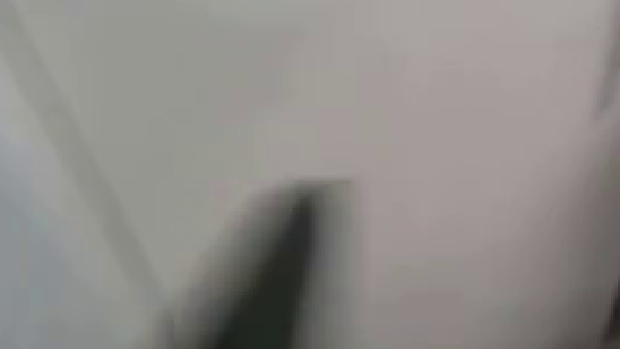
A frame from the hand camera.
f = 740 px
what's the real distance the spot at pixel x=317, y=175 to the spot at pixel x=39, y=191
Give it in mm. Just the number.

159

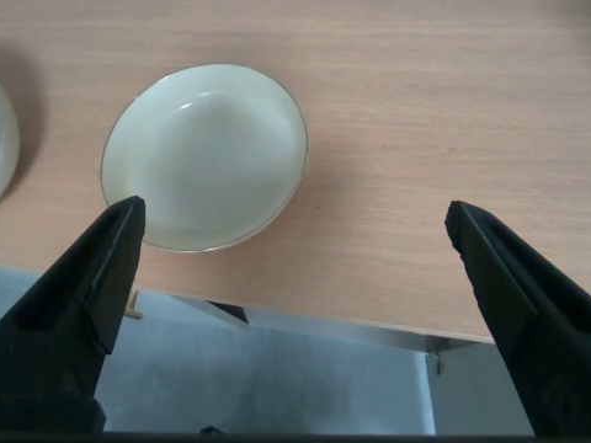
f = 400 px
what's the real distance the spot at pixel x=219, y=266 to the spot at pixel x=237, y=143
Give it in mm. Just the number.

91

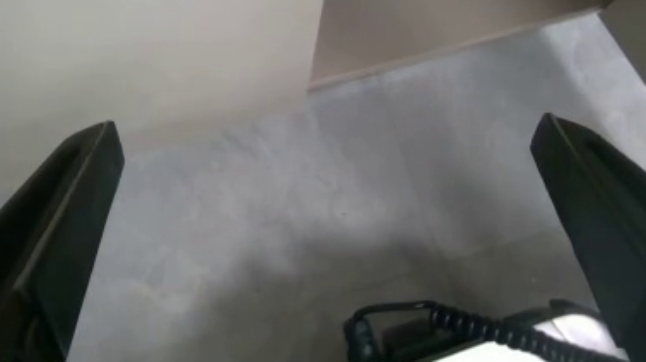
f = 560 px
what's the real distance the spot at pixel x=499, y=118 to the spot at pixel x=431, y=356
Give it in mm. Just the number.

400

